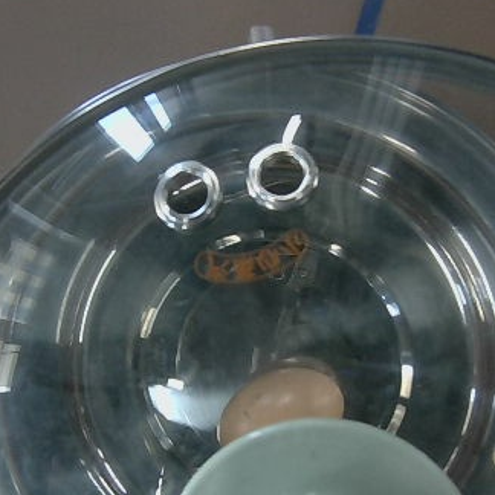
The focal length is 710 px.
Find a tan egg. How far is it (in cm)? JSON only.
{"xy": [289, 393], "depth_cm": 28.9}
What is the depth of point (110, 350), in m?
0.259
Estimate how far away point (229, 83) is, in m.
0.188
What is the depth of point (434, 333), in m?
0.274
